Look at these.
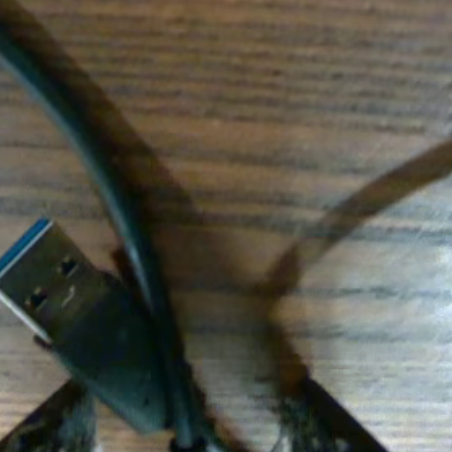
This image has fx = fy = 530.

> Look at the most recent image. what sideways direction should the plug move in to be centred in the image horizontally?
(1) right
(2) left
(1) right
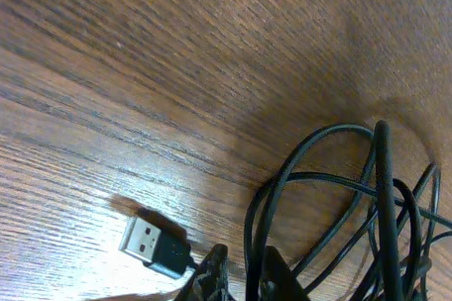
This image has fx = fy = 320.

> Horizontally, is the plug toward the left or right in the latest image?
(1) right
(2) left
(2) left
